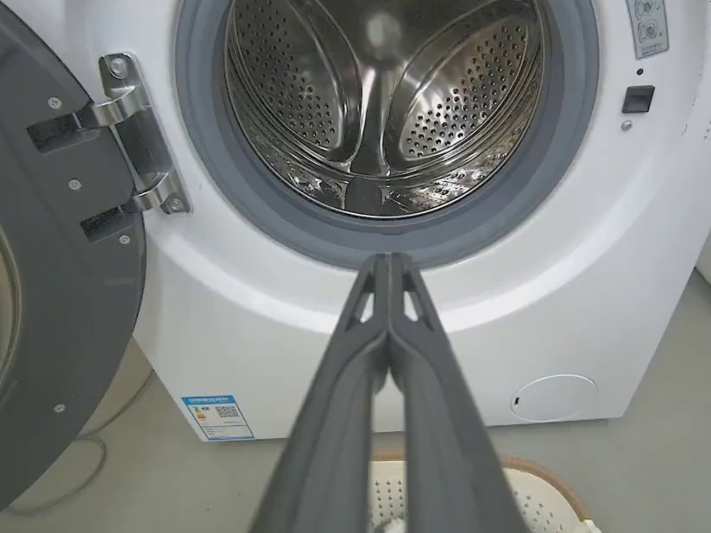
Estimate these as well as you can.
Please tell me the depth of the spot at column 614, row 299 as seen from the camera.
about 16.9 inches

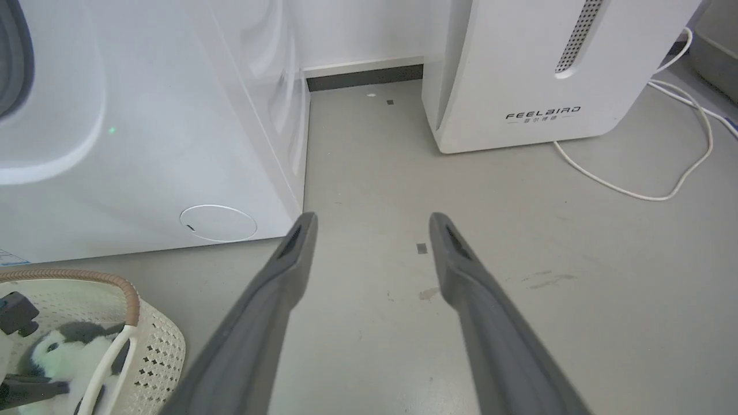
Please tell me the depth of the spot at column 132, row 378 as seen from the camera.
about 11.6 inches

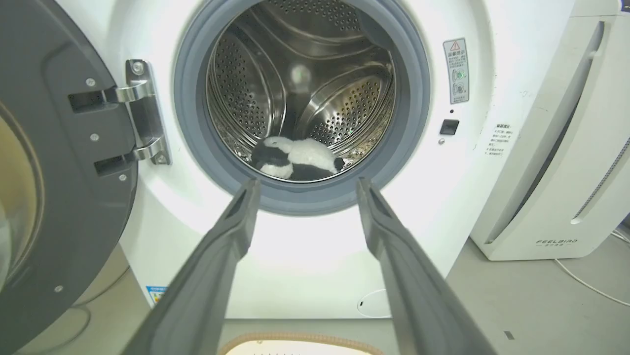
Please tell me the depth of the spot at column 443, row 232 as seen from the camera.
about 16.6 inches

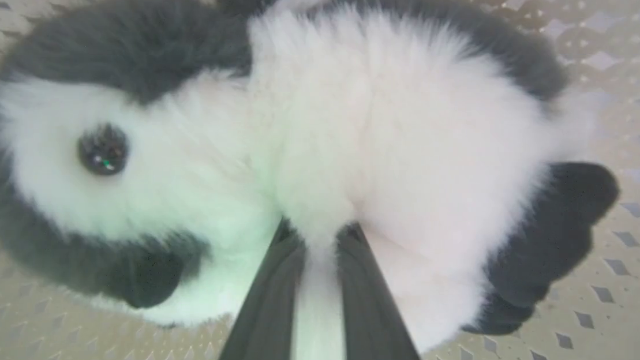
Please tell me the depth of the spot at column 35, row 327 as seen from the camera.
about 5.3 inches

